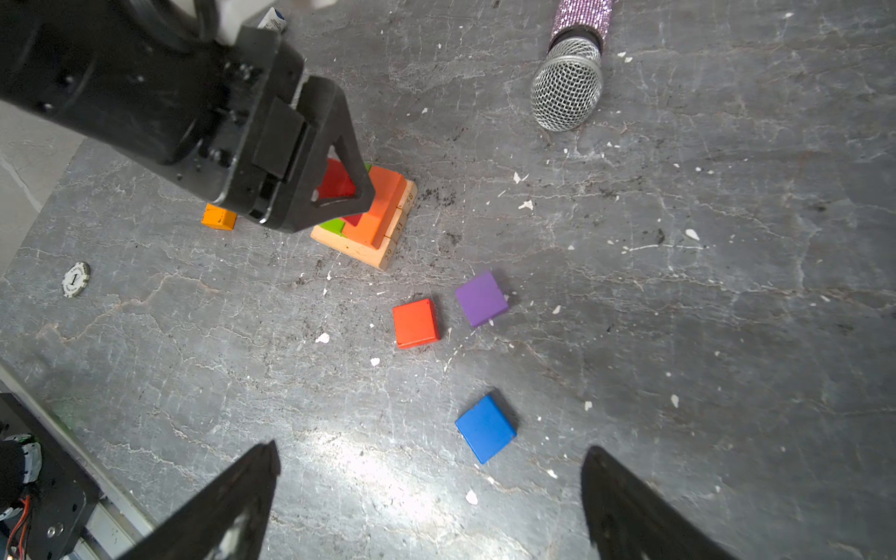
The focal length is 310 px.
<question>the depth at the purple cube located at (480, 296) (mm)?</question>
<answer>227</answer>
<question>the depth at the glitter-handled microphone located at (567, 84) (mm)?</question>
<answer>215</answer>
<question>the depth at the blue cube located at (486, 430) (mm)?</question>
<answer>205</answer>
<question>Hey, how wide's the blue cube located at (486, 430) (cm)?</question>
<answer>2.9</answer>
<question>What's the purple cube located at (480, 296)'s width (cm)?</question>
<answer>3.0</answer>
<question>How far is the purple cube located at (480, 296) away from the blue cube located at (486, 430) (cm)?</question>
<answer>8.4</answer>
